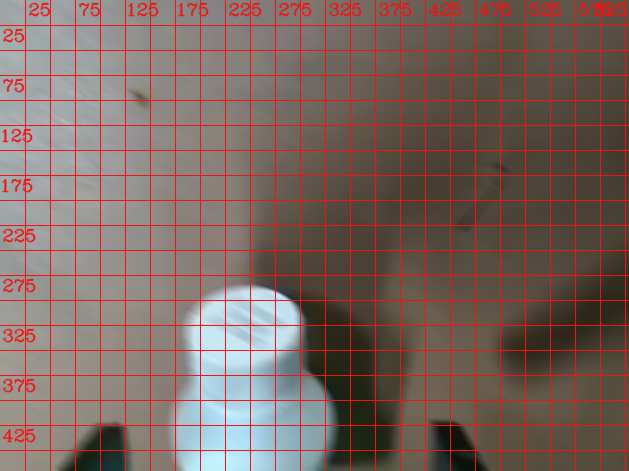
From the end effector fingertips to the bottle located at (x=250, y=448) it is 0.022 meters.
